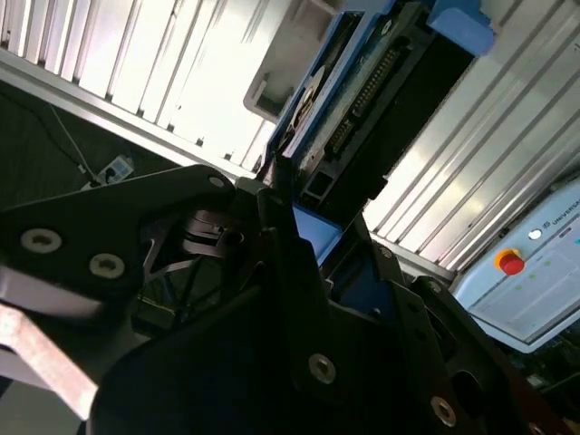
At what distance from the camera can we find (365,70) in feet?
0.377

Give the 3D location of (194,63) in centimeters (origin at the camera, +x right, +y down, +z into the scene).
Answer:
(-11.0, -17.8, 41.9)

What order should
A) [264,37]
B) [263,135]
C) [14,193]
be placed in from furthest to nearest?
[14,193] → [263,135] → [264,37]

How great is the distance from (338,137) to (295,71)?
1.079ft

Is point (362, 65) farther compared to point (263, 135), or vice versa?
point (263, 135)

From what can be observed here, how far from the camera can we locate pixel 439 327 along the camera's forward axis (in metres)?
0.108

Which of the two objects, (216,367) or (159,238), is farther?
(159,238)

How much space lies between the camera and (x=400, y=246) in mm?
549

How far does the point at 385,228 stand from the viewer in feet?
1.751

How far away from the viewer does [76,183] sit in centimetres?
140.7

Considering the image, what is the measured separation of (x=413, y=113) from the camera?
0.362 feet

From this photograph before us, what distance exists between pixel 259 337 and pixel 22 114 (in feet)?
5.209

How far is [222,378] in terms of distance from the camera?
6.2 cm

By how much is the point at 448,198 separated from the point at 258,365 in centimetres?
50.0

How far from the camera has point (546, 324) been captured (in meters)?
0.585

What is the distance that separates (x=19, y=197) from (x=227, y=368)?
68.91 inches

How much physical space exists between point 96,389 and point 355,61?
122 millimetres

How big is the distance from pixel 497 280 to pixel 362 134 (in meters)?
0.517

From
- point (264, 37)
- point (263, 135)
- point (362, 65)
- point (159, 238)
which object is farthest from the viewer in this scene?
point (263, 135)

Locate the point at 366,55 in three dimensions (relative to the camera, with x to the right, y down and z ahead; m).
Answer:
(0.026, -0.054, 0.120)

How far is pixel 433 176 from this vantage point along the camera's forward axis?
49.1cm

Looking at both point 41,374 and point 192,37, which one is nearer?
point 41,374

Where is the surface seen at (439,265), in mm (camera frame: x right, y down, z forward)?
(239, 79, 568)
